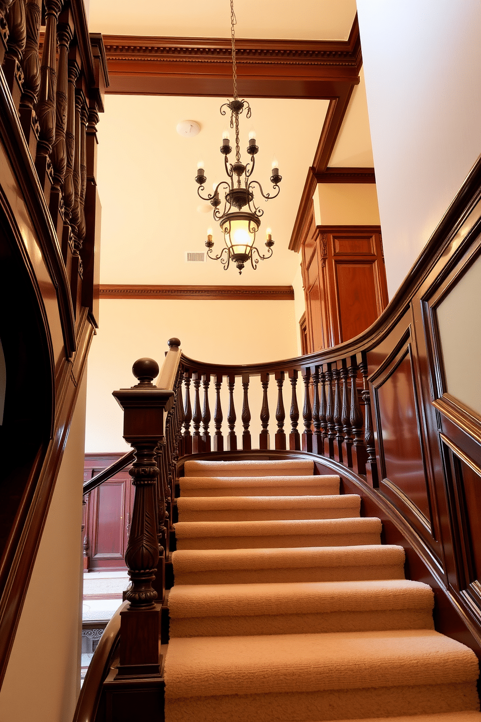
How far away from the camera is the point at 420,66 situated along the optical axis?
8.50ft

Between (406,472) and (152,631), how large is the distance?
1.41m

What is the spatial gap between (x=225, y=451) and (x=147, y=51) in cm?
324

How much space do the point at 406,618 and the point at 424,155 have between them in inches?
80.8

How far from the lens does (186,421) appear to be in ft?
13.6

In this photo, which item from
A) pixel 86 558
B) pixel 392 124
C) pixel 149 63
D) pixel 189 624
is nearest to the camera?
pixel 189 624

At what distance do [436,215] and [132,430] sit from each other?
1610 millimetres

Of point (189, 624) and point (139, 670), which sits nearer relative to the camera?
point (139, 670)

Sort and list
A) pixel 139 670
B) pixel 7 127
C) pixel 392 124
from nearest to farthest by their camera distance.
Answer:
pixel 7 127 → pixel 139 670 → pixel 392 124

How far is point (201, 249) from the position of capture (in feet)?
25.7

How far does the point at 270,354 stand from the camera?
28.9 feet

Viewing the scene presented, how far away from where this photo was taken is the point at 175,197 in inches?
254

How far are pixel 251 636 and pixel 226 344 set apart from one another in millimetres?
6856

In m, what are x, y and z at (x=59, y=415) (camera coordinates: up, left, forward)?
(-0.15, 0.50, 1.49)

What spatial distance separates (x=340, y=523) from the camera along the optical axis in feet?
9.16

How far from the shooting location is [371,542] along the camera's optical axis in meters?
2.78

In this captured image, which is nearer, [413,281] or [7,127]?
[7,127]

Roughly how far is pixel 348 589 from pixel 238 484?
1220 mm

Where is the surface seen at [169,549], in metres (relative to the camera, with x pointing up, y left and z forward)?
(-0.93, 0.35, 2.65)

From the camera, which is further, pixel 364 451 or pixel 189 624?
pixel 364 451

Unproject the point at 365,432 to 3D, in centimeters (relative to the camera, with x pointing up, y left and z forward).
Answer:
(-41, -73, 311)

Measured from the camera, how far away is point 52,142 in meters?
1.37

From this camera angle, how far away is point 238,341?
8.84m
